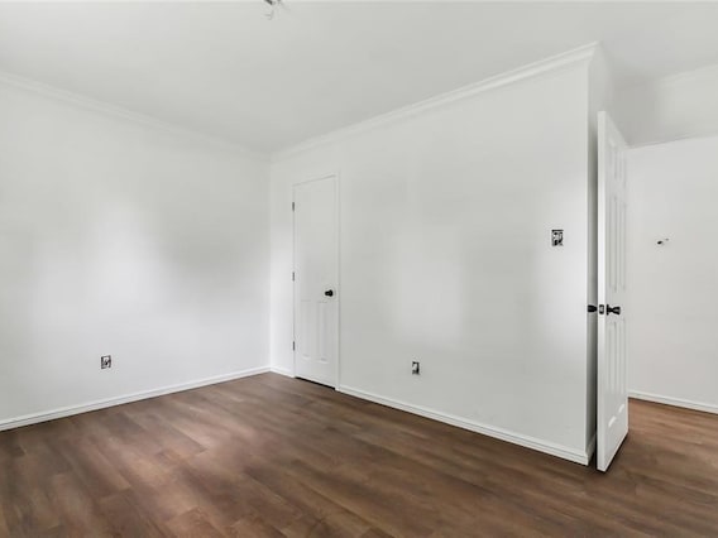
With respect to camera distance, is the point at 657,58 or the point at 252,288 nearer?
the point at 657,58

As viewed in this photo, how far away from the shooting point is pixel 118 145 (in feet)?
11.4

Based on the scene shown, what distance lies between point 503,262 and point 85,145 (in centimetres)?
357

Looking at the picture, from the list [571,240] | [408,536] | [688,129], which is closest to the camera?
[408,536]

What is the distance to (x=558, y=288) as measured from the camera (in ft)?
8.25

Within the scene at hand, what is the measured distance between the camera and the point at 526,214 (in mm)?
2670

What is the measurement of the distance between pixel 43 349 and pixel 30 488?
4.22ft

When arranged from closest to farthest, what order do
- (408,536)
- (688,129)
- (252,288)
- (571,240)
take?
(408,536) < (571,240) < (688,129) < (252,288)

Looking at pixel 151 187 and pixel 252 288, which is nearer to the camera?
pixel 151 187

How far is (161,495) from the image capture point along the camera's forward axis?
2.08 metres

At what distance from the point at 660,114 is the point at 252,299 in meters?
4.31

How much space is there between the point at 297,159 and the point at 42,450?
11.0 ft

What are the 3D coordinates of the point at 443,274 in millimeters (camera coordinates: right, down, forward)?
(681, 46, 3097)

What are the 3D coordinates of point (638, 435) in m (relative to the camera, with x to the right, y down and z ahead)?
(2.05, 1.22, 2.80)

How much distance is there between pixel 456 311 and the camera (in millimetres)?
3005

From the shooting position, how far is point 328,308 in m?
4.05

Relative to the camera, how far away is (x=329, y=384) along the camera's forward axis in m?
4.00

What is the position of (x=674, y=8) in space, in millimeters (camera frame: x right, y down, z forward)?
(1745, -1444, 2109)

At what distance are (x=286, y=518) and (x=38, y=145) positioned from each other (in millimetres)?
3329

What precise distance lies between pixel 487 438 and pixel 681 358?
2.03 meters

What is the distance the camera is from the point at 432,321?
3.16 m

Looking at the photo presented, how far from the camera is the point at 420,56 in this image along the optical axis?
101 inches
